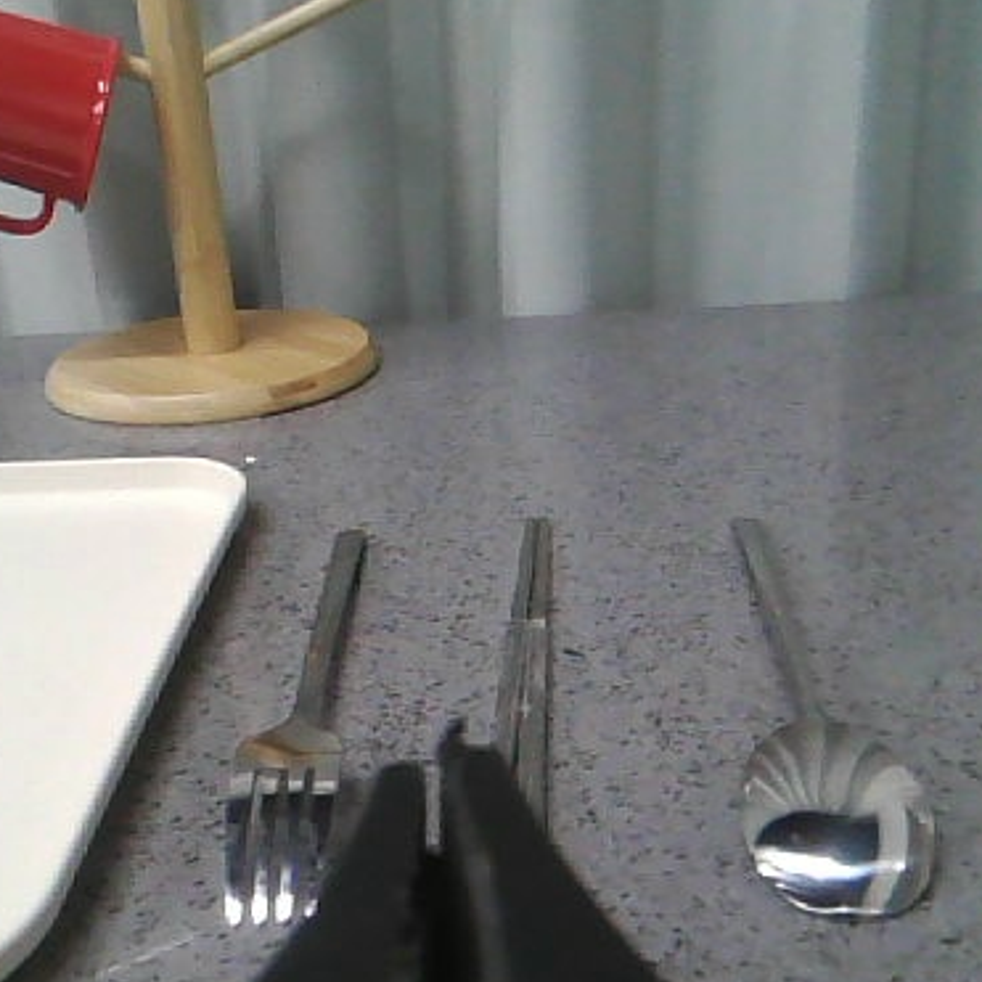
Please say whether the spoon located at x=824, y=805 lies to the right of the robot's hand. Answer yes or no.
yes
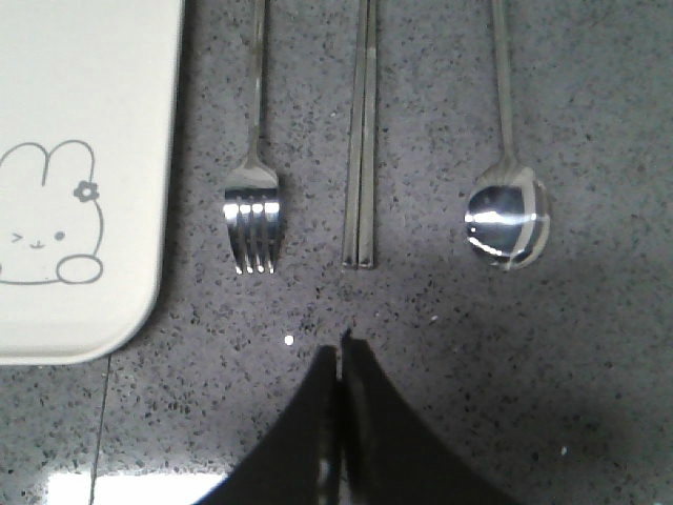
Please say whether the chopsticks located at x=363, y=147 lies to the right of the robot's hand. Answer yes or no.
yes
